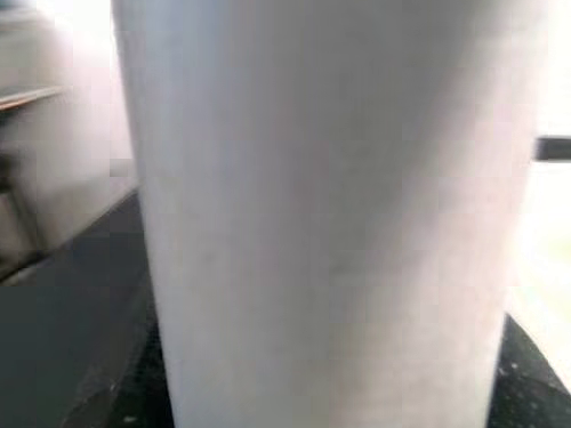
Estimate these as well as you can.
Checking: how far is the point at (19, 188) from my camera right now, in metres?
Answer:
0.747 m or so.
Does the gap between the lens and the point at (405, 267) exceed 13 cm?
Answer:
no
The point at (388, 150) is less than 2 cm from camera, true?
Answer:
no
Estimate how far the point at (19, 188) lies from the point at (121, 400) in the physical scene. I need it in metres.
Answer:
That's roughly 0.810 m.
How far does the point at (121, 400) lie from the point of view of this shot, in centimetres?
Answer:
That's 6.1 cm.
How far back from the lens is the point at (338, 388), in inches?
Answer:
2.3 in or so.
